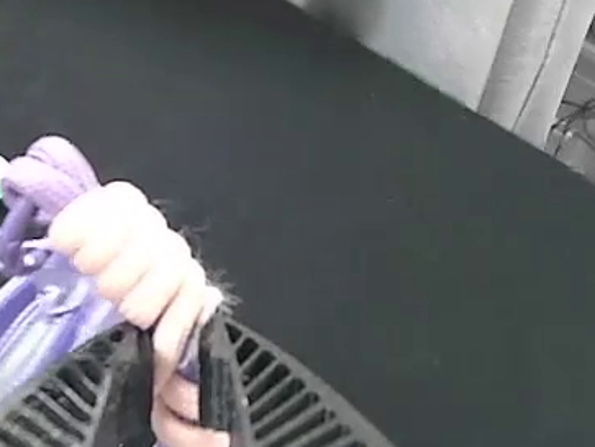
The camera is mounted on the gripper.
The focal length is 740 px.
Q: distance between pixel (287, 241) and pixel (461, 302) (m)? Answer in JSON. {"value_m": 0.104}
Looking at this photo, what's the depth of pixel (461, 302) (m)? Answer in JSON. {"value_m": 0.437}
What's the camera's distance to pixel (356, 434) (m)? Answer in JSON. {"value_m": 0.103}
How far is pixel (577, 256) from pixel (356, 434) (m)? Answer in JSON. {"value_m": 0.399}
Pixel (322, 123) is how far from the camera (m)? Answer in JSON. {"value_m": 0.474}
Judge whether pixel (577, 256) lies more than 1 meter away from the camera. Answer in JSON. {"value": false}
